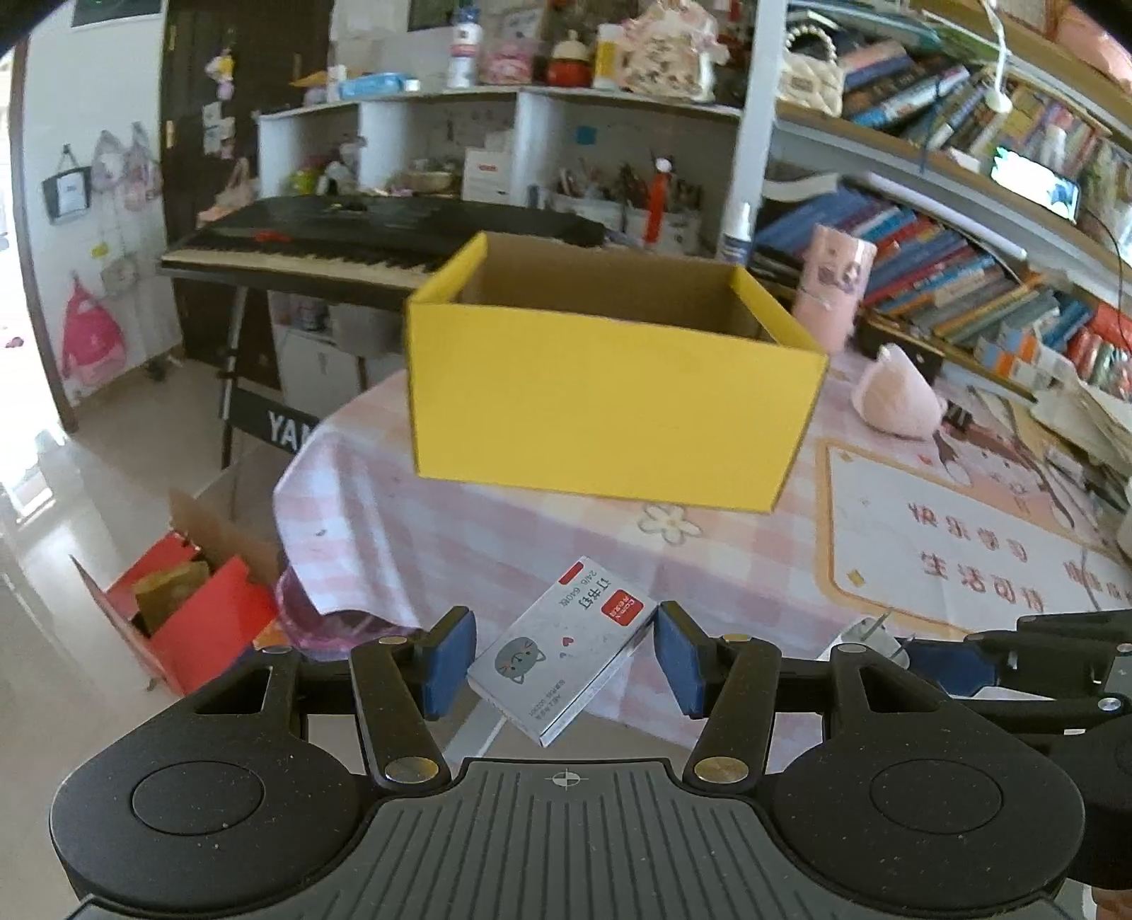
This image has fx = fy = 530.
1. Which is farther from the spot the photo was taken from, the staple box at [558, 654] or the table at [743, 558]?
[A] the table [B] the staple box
A
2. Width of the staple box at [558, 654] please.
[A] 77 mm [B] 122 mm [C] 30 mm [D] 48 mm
C
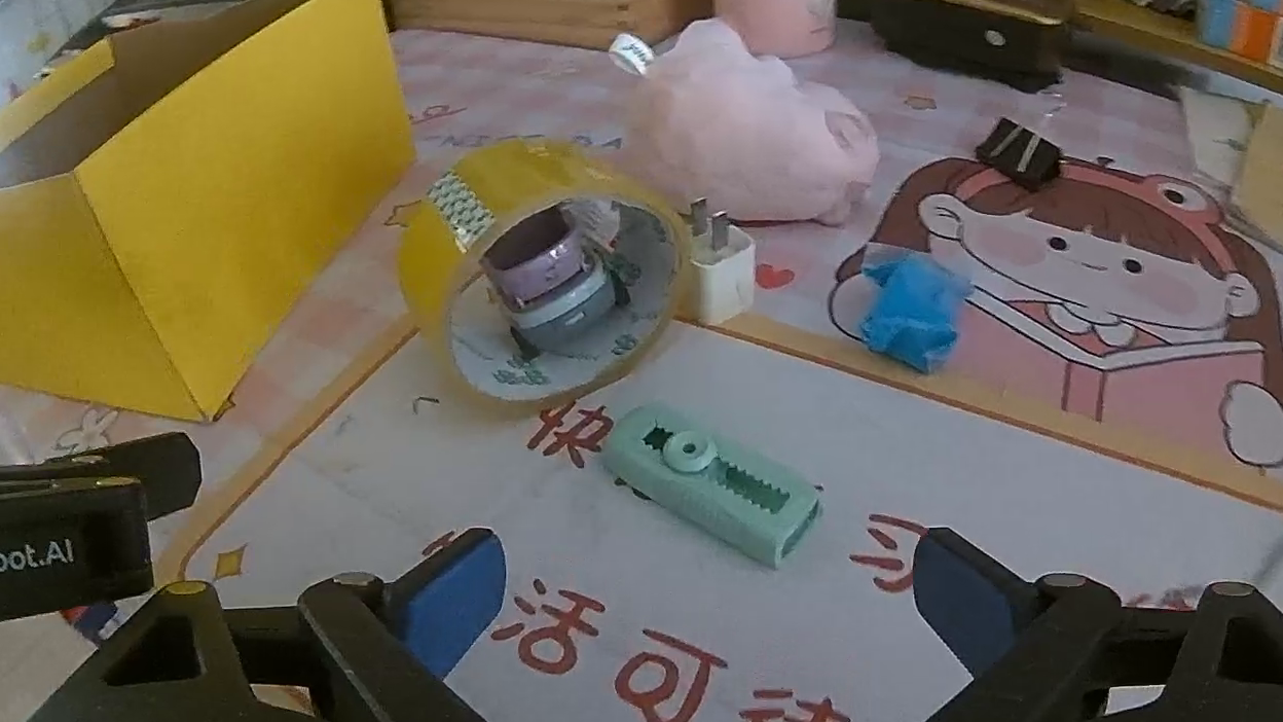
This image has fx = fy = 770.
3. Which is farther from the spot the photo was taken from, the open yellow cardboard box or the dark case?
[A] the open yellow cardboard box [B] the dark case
B
